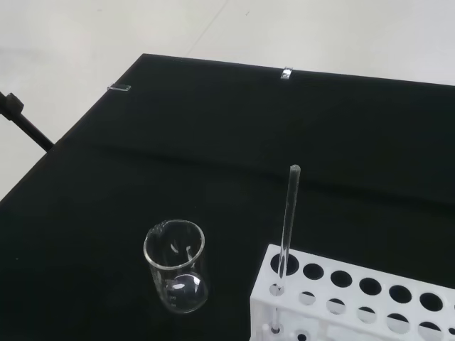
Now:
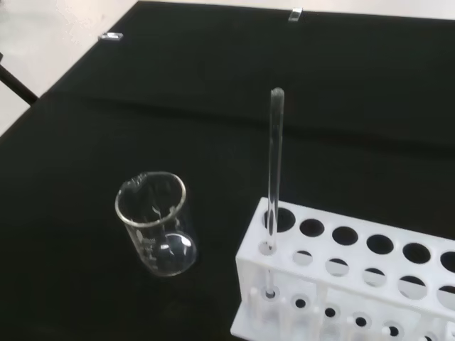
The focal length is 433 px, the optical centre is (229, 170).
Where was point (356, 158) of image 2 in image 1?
[345, 207]
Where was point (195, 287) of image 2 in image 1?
[208, 323]
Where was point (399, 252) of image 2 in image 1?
[386, 293]
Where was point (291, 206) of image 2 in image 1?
[294, 252]
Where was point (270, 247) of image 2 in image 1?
[279, 288]
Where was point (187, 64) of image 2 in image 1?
[191, 116]
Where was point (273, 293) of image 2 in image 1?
[278, 328]
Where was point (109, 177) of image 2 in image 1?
[125, 221]
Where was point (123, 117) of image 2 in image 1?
[135, 165]
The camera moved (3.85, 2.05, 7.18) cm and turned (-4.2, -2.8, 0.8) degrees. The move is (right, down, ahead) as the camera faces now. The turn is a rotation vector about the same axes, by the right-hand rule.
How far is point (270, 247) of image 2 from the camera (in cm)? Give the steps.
In image 1: (279, 288)
Lens distortion: small
With the camera's turn undone = (279, 288) rotated by (4.2, 2.8, -0.8) degrees = (301, 254)
Disparity in x = 301 − 270 = 31 px
Pixels from centre = 301 − 229 = 72 px
Depth = (focal length × move right − pixels from centre × move ahead) / disparity = (433 × 3.85 − 72 × 7.18) / 31 = (1667.05 − 516.96) / 31 = 1150.09 / 31 = 37.1 cm
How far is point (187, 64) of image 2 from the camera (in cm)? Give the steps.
In image 1: (191, 116)
Lens distortion: small
With the camera's turn undone = (191, 116) rotated by (4.2, 2.8, -0.8) degrees = (211, 84)
Disparity in x = 211 − 187 = 24 px
Pixels from centre = 211 − 229 = -18 px
Depth = (focal length × move right − pixels from centre × move ahead) / disparity = (433 × 3.85 − (-18) × 7.18) / 24 = (1667.05 − (-129.24)) / 24 = 1796.29 / 24 = 74.8 cm
